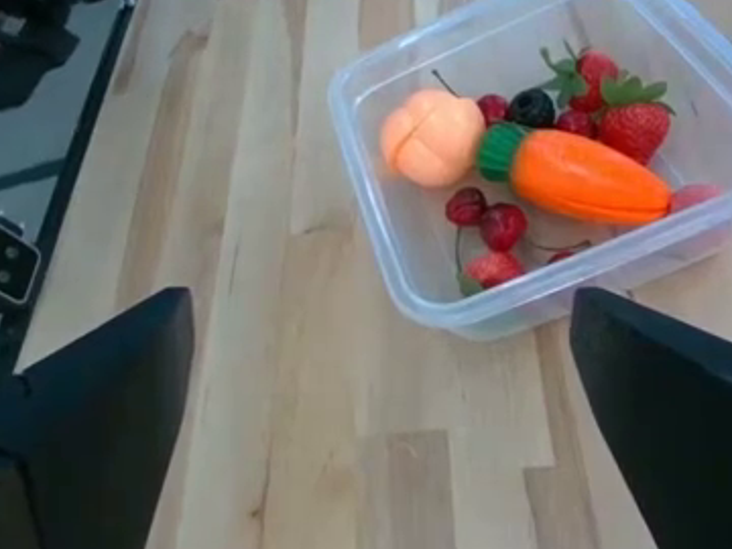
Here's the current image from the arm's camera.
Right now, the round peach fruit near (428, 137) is 23.6 cm from the gripper tips.
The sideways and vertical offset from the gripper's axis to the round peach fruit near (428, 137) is 3.4 cm right and 3.0 cm down.
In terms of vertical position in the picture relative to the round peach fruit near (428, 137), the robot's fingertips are further down.
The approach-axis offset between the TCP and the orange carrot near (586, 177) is 18.8 cm.
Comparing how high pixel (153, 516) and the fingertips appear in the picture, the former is lower.
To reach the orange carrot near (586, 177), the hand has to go right.
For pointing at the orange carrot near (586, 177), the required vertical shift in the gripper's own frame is down.
